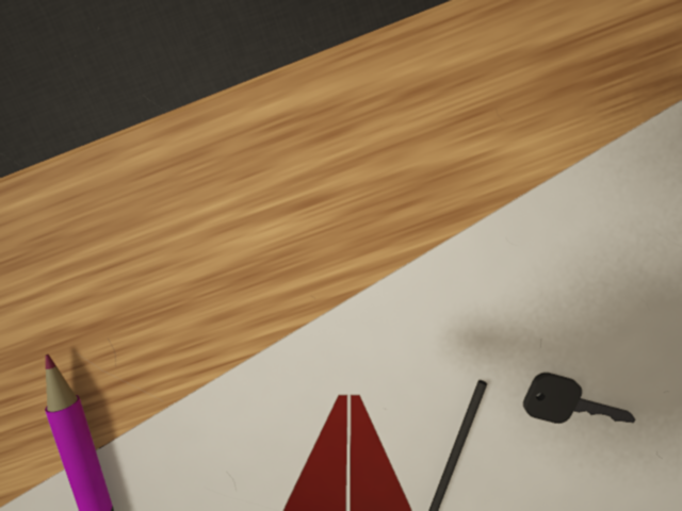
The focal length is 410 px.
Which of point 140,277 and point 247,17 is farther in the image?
point 247,17

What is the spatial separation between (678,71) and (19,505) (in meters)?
0.348

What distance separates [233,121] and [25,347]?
13.7 centimetres

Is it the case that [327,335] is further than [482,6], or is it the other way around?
[327,335]

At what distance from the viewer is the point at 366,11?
85.3cm

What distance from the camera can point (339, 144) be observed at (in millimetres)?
161

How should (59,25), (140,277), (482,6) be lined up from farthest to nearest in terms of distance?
(59,25)
(140,277)
(482,6)

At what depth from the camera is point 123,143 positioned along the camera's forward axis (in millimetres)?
160

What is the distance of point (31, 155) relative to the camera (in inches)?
36.19

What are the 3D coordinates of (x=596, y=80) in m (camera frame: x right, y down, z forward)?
(0.097, -0.067, 0.156)

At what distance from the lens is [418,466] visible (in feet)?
0.650

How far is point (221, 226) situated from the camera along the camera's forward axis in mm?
168

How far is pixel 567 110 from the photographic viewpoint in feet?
0.520

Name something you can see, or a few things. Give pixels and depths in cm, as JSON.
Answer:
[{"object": "key", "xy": [565, 400], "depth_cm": 18.5}, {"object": "marker", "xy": [75, 443], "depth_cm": 17.9}]

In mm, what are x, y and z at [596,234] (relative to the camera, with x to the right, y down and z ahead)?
(106, -9, 170)

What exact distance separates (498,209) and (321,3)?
2.800ft

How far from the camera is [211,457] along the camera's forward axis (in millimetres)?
195

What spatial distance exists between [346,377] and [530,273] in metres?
0.092
